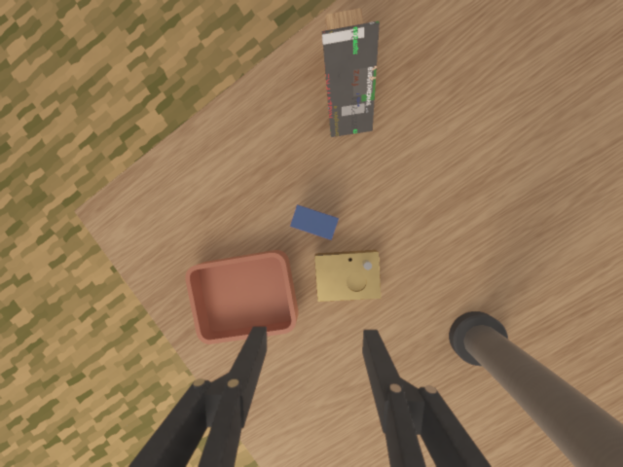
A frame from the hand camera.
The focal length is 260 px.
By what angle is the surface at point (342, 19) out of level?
0°
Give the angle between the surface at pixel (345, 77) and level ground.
52°
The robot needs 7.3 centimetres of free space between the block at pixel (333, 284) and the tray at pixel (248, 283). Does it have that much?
No
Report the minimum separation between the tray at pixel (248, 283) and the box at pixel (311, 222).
5.3 centimetres
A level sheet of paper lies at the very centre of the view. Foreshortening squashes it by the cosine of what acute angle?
6°
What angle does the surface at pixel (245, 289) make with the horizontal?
0°
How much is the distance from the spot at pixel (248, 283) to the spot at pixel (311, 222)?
17.4 centimetres
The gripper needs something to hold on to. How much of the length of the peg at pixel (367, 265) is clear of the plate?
2.2 centimetres
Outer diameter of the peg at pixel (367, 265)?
1.3 centimetres
